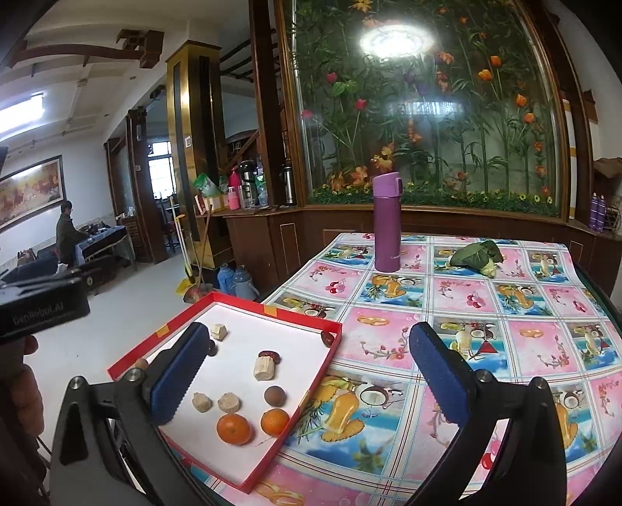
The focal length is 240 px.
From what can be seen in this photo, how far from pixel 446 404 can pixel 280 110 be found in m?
1.976

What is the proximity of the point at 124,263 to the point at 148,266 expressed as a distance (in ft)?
2.264

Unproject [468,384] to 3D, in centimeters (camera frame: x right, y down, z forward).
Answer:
(5.3, 4.2, 5.8)

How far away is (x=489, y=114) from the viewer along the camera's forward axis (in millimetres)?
888

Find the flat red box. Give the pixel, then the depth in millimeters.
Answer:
(295, 413), 203 millimeters

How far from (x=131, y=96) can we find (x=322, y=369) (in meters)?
4.141

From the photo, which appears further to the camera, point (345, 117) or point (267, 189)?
point (267, 189)

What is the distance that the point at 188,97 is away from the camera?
1620 millimetres

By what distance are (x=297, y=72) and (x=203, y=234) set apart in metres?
1.591

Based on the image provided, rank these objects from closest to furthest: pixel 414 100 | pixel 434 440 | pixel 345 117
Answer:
pixel 434 440 < pixel 414 100 < pixel 345 117

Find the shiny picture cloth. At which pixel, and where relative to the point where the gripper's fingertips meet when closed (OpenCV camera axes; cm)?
(467, 311), offset (27.9, 5.9, 21.9)

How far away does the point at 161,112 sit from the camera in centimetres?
290.6

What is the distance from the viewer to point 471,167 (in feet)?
3.564

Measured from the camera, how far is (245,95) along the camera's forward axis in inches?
149.05

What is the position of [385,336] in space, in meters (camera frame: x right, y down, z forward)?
(0.117, 0.121, 0.337)

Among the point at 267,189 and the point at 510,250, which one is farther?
the point at 267,189

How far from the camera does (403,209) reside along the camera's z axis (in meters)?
1.278

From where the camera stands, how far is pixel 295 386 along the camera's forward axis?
26.3cm

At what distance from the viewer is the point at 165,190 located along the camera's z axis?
171.36 inches
